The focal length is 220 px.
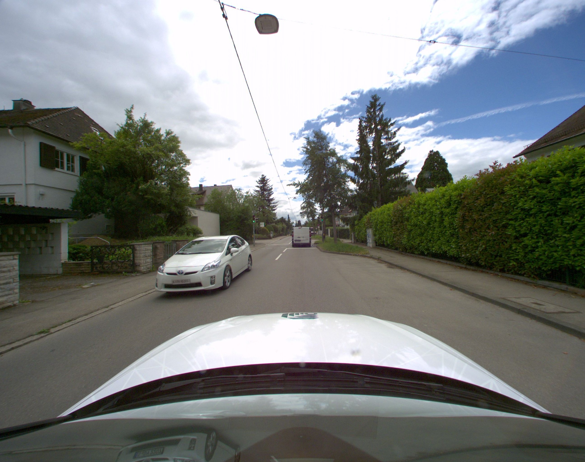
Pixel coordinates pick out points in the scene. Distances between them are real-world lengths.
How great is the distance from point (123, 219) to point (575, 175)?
20.8 metres

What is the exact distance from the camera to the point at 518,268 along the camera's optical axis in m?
5.76

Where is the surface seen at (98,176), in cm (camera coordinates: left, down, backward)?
(1154, -308, -1275)

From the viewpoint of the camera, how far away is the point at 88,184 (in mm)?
12717

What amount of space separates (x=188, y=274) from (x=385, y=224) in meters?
11.9

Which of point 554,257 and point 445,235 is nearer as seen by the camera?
point 554,257

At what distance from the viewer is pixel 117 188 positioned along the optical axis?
1290cm

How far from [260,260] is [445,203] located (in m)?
8.83

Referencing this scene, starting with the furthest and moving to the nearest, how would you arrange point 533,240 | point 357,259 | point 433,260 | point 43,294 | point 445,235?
point 357,259 > point 433,260 > point 445,235 > point 43,294 > point 533,240

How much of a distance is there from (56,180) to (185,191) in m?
6.90

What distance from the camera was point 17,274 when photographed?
15.5 feet

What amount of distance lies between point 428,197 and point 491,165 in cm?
252

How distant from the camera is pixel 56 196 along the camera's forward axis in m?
12.9

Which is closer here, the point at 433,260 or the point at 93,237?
the point at 433,260

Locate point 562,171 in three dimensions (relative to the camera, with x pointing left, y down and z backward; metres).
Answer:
(-5.68, -1.23, -4.67)

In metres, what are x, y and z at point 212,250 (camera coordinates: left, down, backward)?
(2.66, 0.66, -6.90)

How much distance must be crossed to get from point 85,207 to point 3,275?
33.8 feet

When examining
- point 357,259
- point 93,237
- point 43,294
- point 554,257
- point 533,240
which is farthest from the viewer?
point 93,237

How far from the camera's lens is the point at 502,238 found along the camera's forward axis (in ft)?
19.8

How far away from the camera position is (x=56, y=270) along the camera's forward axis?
27.4ft

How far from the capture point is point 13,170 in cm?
1184

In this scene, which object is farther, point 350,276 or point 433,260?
point 433,260

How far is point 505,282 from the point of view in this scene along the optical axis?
555 centimetres
